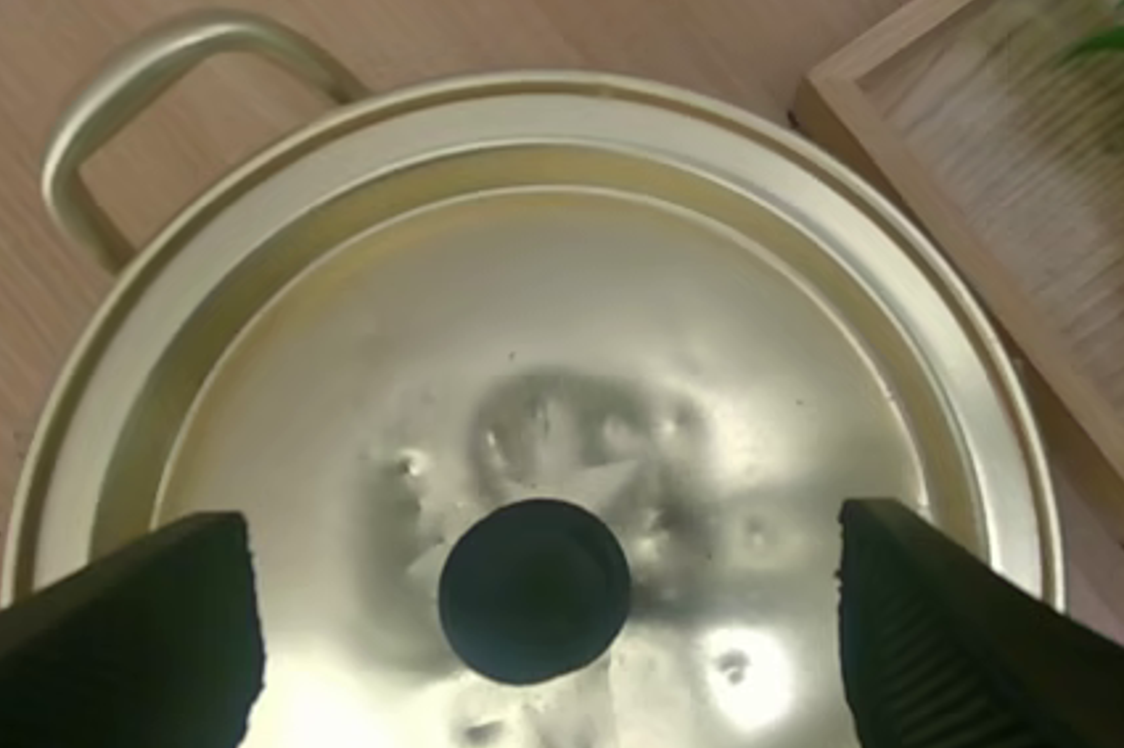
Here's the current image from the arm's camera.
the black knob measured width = 1.1 inches
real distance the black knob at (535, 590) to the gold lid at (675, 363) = 1.9 inches
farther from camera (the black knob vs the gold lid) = The gold lid
